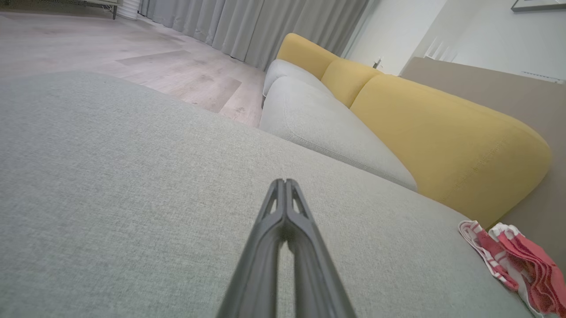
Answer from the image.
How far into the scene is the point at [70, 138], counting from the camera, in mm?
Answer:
~204 mm
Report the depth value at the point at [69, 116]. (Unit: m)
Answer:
~0.231 m
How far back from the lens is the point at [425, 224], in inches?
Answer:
~14.7 in
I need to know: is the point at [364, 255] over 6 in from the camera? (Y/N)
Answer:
Y
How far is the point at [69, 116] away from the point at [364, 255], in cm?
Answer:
~36.6 cm
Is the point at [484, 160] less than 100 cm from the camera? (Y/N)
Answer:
Y
